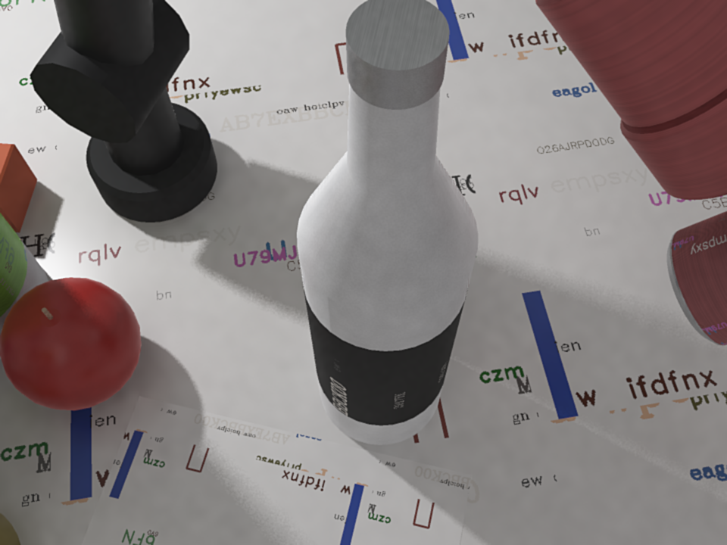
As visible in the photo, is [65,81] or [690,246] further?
[65,81]

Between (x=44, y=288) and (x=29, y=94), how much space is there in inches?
8.87

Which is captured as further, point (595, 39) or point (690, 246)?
point (690, 246)

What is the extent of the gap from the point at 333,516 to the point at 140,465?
0.394 feet

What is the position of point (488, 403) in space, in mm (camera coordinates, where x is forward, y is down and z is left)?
(487, 81, -78)

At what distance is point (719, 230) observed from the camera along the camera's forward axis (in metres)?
0.392

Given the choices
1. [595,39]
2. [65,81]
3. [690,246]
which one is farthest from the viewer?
[65,81]

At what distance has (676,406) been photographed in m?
0.486

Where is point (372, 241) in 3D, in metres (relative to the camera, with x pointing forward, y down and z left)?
(0.288, -0.012, -0.003)

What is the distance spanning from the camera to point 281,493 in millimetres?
461

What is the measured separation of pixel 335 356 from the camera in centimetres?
36.8

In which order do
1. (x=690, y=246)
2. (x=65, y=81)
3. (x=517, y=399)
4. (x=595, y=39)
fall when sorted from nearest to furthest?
(x=595, y=39)
(x=690, y=246)
(x=65, y=81)
(x=517, y=399)

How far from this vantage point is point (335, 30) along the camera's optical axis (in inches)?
24.96

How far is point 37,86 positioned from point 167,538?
0.270 meters

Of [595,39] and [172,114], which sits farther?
[172,114]

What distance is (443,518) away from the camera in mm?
454

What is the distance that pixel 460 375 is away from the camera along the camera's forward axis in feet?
1.625

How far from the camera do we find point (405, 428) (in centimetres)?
45.4

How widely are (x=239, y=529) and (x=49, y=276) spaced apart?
21.7 cm

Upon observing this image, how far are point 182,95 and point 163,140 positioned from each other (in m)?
0.110

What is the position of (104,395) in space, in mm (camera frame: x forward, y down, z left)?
(454, 71, 150)

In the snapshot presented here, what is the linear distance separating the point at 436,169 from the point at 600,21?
0.097 m

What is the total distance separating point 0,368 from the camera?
1.635 ft
